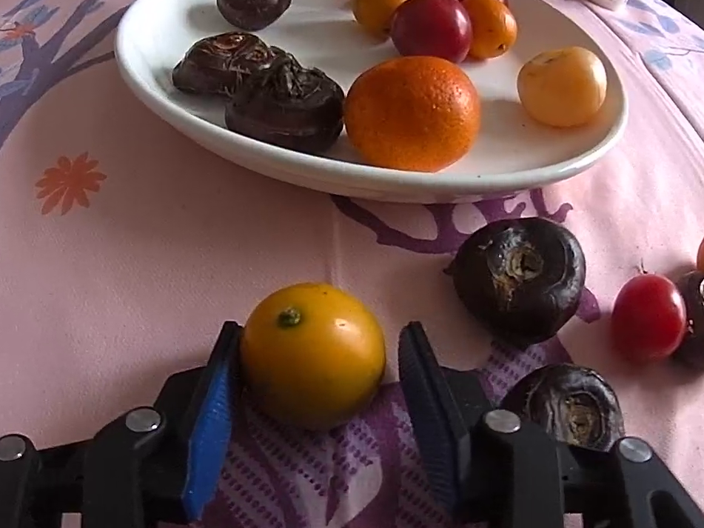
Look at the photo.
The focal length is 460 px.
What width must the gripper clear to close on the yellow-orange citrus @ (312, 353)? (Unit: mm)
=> Around 36 mm.
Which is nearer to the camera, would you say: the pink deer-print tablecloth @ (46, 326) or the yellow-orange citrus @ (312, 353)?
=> The yellow-orange citrus.
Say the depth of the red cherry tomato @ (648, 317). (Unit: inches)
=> Around 4.6 in.
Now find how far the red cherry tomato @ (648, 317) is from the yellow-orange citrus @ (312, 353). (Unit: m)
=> Around 0.110 m.
